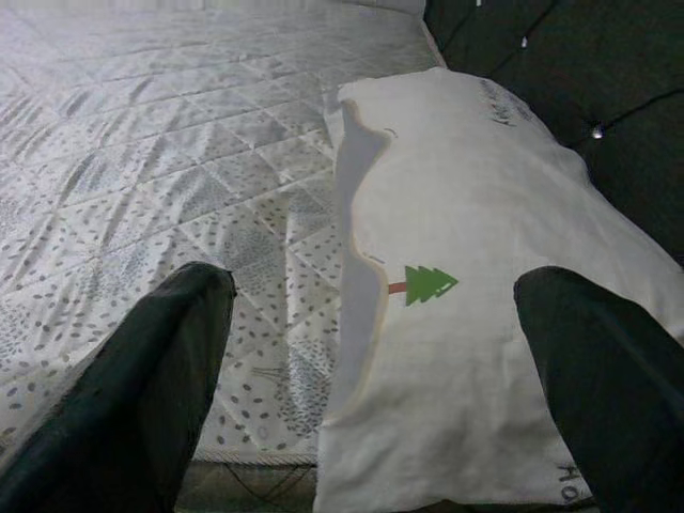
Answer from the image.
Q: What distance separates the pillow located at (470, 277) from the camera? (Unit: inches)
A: About 15 inches.
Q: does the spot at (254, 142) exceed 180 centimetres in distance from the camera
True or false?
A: False.
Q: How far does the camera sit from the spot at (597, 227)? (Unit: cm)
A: About 42 centimetres.
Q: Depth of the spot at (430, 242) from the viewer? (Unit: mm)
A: About 411 millimetres.
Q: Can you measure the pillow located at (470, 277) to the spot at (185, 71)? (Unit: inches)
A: About 29 inches.
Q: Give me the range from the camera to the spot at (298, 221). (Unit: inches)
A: About 24 inches.
